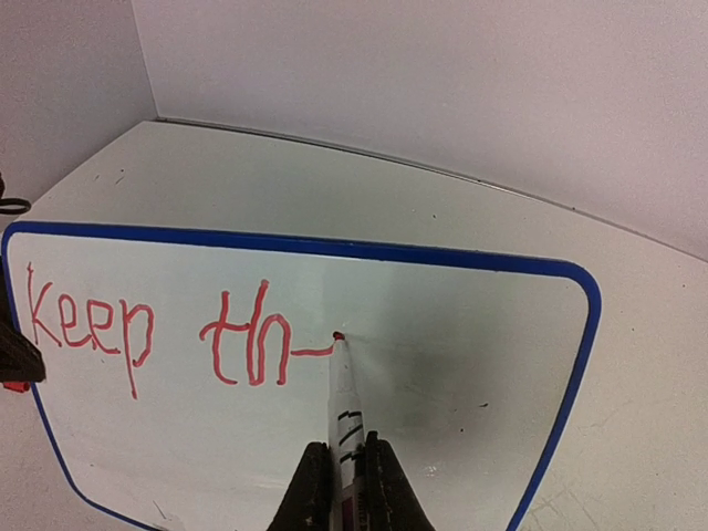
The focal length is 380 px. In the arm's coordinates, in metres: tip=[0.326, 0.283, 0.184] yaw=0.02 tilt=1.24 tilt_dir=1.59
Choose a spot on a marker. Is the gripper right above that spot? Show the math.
Marker: pixel (347, 437)
Spot straight below the gripper: (354, 457)
Gap right in the picture ~ -0.002 m
Gap up in the picture ~ 0.004 m
Picture right, in the arm's axes = (cos(yaw), sin(yaw)) = (cos(0.02), sin(0.02)) = (1.000, 0.020)
Picture up, in the arm's axes = (-sin(yaw), cos(yaw)) = (-0.020, 1.000)
Move = gap right * picture right + gap up * picture up = -0.002 * (1.000, 0.020) + 0.004 * (-0.020, 1.000) = (-0.002, 0.004) m
Goal = tip + move = (0.326, 0.283) + (-0.002, 0.004) = (0.324, 0.287) m
Distance to move = sqrt((-0.002)**2 + 0.004**2) = 0.004 m
Lined up (within 0.02 m)? 0.004 < 0.02, so yes
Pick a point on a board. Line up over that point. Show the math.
Board: pixel (183, 340)
Spot straight below the gripper: (354, 457)
Gap right in the picture ~ -0.073 m
Gap up in the picture ~ 0.055 m
Picture right, in the arm's axes = (cos(yaw), sin(yaw)) = (cos(0.02), sin(0.02)) = (1.000, 0.020)
Picture up, in the arm's axes = (-sin(yaw), cos(yaw)) = (-0.020, 1.000)
Move = gap right * picture right + gap up * picture up = -0.073 * (1.000, 0.020) + 0.055 * (-0.020, 1.000) = (-0.074, 0.054) m
Goal = tip + move = (0.326, 0.283) + (-0.074, 0.054) = (0.252, 0.337) m
Distance to move = sqrt((-0.074)**2 + 0.054**2) = 0.092 m
Already lined up (within 0.02 m)? 0.092 >= 0.02, so no
